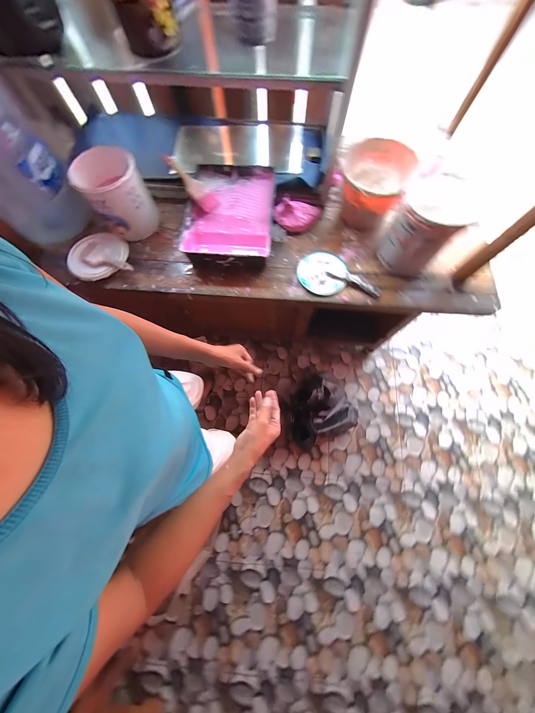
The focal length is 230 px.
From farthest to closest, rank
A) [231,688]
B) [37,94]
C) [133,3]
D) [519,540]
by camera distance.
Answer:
[519,540] → [231,688] → [37,94] → [133,3]

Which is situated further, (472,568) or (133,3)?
(472,568)

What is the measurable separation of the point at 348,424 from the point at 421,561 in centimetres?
75.9

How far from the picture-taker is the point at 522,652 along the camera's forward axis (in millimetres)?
991

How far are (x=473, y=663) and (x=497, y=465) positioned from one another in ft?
2.867

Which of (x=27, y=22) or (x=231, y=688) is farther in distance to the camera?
(x=231, y=688)

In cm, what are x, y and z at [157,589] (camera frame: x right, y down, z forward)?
(-13.3, 28.1, 27.2)

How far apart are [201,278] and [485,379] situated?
171.5cm

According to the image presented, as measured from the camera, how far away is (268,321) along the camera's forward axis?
1159mm

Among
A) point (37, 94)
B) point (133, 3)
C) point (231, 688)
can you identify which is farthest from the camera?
point (231, 688)

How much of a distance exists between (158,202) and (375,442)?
60.90 inches

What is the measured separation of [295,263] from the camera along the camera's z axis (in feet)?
2.542

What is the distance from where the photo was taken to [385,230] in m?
0.757

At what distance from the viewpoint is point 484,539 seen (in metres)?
1.161

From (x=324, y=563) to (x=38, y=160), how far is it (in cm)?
190.7

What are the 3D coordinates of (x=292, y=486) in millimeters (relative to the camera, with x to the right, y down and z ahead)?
(137, 714, 1238)

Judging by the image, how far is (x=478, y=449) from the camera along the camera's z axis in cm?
125.2

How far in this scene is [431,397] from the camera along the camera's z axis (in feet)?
4.427

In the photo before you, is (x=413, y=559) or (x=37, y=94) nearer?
(x=37, y=94)

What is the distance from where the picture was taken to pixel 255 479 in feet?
4.041

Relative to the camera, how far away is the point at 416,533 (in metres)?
1.150

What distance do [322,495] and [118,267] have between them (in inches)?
55.52

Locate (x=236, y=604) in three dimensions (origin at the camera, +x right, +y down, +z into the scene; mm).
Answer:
(-149, 1198, 1095)
